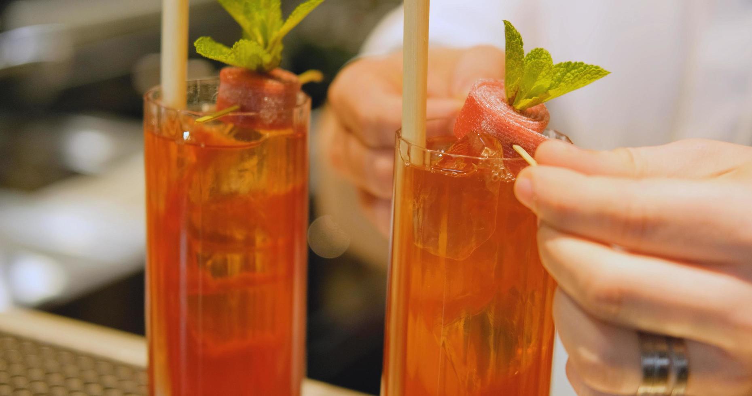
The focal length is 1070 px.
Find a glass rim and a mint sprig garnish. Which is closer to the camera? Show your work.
Glass rim: pixel (216, 80), depth ≈ 45.1 cm
Mint sprig garnish: pixel (541, 74), depth ≈ 37.3 cm
Comparison: 37.3 < 45.1
Closer: mint sprig garnish
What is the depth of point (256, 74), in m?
0.427
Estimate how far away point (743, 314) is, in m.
0.334
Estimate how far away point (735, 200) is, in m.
0.333
